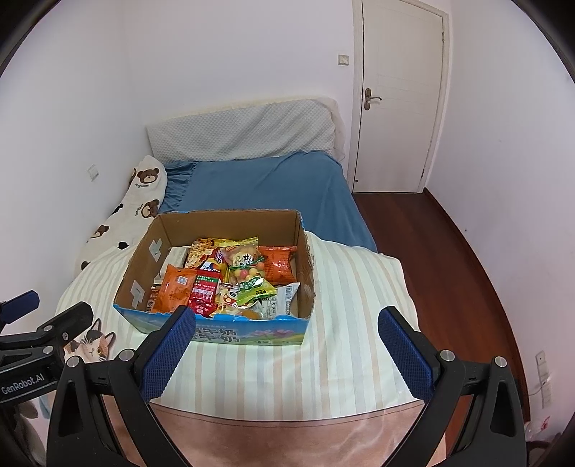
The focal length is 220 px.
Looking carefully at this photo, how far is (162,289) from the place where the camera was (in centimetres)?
37.2

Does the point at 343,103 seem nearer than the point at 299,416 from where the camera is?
No

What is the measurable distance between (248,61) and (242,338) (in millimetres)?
1701

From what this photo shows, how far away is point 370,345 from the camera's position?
361mm

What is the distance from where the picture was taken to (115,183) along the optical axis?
1.137 meters

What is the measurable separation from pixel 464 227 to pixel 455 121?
3.065 ft

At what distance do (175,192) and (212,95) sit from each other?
794mm

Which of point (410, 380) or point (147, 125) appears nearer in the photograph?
point (410, 380)

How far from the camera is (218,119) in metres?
1.430

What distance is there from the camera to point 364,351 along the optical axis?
0.354m

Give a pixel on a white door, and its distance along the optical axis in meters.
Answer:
(399, 97), 1.354 meters

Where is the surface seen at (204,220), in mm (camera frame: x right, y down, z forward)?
(-184, -54, 467)

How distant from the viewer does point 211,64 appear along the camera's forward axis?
1147mm

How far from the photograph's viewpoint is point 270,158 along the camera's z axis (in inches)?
62.31

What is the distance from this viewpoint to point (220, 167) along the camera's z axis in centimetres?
153.2

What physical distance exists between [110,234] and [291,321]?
4.017 ft

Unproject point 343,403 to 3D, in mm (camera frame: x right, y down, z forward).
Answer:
(94, 269, 294)

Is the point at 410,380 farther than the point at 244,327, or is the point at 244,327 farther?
the point at 244,327
